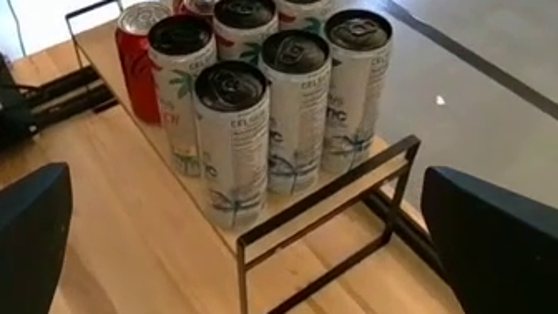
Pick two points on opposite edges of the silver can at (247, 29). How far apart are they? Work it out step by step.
Real size ≈ 5.2 cm
Edge pixels: (215, 29), (276, 29)
Apparent size = 276 − 215 = 61 px
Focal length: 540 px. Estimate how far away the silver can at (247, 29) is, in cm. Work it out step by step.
Distance from the camera = focal length × real size / apparent size = 540 × 5.2 / 61 = 46.0 cm
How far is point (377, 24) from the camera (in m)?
0.44
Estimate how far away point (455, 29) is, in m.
2.29
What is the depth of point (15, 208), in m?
0.08
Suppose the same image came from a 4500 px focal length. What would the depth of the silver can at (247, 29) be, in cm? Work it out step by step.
Distance from the camera = focal length × real size / apparent size = 4500 × 5.2 / 61 = 383.6 cm
